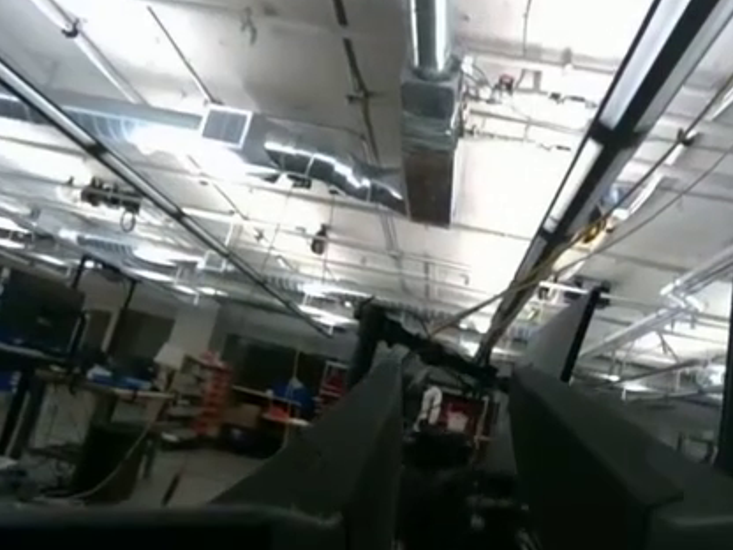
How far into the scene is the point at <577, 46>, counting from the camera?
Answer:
1.85 m.
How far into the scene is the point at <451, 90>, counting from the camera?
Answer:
2.02 m.
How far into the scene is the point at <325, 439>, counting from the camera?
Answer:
0.07 m.
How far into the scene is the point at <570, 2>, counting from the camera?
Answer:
1.71 m.
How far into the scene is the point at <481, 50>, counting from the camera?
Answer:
2.01 m.
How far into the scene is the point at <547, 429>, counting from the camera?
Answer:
0.08 m.
